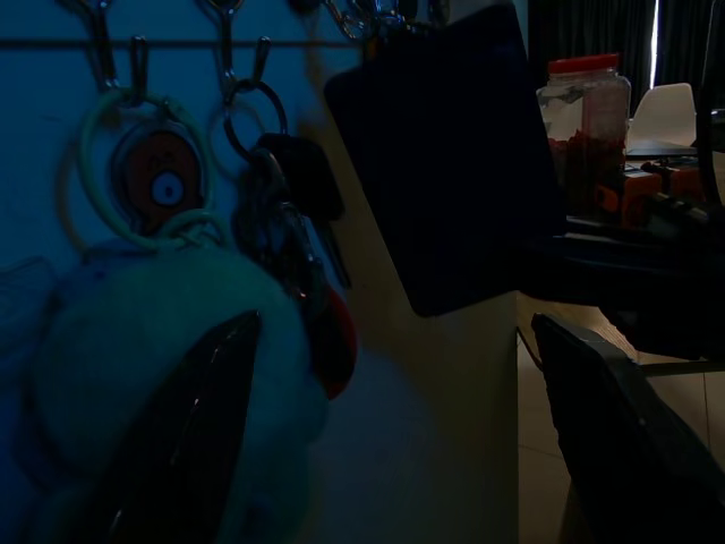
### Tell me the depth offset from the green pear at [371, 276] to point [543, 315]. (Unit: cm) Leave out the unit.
not visible

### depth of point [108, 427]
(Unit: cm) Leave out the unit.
8.8

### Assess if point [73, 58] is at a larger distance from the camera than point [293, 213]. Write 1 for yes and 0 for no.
0

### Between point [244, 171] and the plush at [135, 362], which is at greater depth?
point [244, 171]

